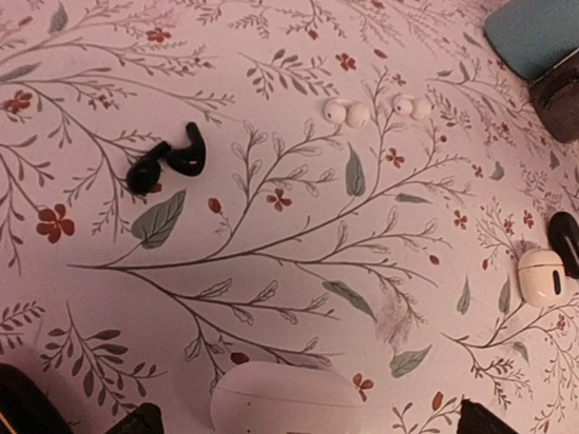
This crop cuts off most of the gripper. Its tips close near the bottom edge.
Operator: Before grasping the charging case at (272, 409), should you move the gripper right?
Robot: No
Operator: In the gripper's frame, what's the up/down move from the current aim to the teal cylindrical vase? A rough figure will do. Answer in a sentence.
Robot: Aligning the fingers with the teal cylindrical vase, as seen in the wrist camera, takes a vertical move of 17 centimetres up.
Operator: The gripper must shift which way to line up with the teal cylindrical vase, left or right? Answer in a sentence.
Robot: To center on the teal cylindrical vase, the arm must translate right.
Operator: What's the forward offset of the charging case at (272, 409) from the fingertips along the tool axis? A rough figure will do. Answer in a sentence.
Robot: The forward distance from the fingertips along the tool axis to the charging case at (272, 409) is 3 centimetres.
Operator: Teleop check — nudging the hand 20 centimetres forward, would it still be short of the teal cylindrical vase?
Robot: Yes
